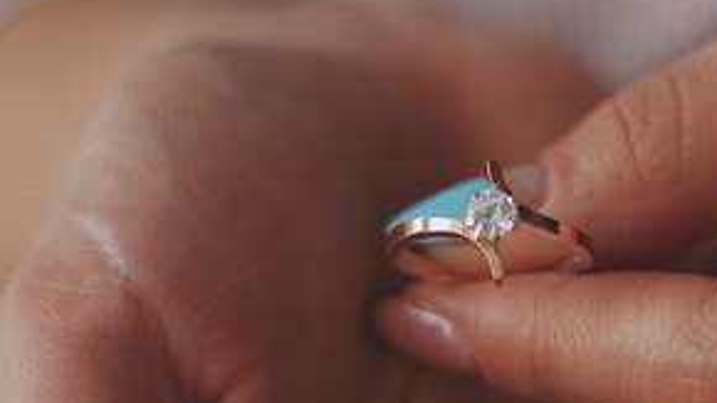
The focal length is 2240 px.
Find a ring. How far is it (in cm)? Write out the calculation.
Location: (483, 233)
Edges: (384, 228), (592, 241)
Size in the image = sqrt((592 - 384)**2 + (241 - 228)**2) = 208 px
Real size ~ 2.0 cm
Depth = focal length * real size / size in the image = 2240 * 2.0 / 208 = 21.5 cm
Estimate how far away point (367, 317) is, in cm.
22.5
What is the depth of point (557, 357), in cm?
21.2
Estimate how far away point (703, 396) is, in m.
0.20
